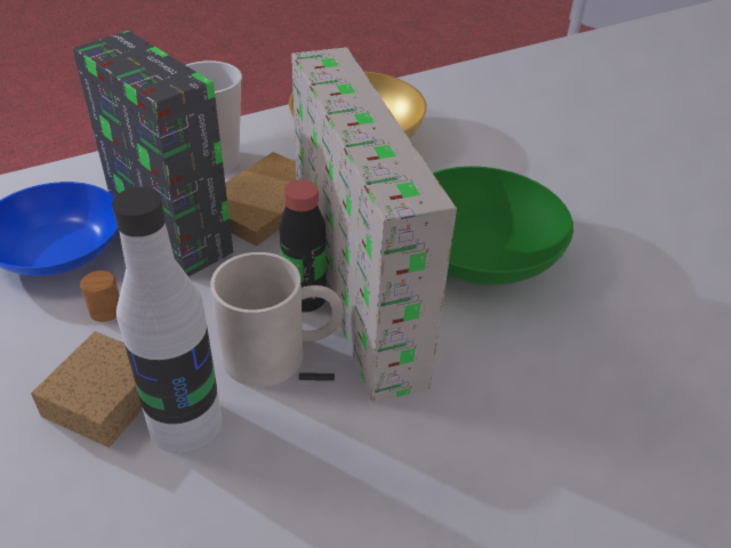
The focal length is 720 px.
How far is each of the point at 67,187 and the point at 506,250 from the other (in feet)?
1.590

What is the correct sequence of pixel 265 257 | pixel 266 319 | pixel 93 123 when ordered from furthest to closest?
pixel 93 123, pixel 265 257, pixel 266 319

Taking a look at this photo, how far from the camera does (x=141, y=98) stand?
2.028 feet

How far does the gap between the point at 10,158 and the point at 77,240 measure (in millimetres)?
1794

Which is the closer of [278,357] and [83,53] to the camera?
[278,357]

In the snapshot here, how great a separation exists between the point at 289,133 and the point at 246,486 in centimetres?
52.6

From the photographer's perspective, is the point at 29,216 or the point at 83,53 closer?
the point at 83,53

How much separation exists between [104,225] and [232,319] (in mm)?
273

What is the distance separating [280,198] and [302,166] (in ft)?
0.294

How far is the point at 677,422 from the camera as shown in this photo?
623 millimetres

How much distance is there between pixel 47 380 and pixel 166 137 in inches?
8.98

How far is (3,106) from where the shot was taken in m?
2.559

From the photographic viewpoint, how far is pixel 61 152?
2.356 metres

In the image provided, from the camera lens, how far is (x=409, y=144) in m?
0.565

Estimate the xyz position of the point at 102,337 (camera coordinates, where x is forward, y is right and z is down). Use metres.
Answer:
(0.630, -0.230, 0.055)

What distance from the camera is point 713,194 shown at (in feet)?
2.889

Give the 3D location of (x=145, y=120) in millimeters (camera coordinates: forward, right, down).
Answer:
(632, -193, -135)

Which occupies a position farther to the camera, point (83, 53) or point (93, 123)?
point (93, 123)

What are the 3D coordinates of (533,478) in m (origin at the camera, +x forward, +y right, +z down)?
(0.577, 0.135, 0.164)

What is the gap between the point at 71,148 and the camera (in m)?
2.373

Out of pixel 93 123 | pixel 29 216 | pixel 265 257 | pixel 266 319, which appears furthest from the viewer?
pixel 29 216

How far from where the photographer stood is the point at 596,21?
183.3 centimetres

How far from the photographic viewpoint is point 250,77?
2.787 meters
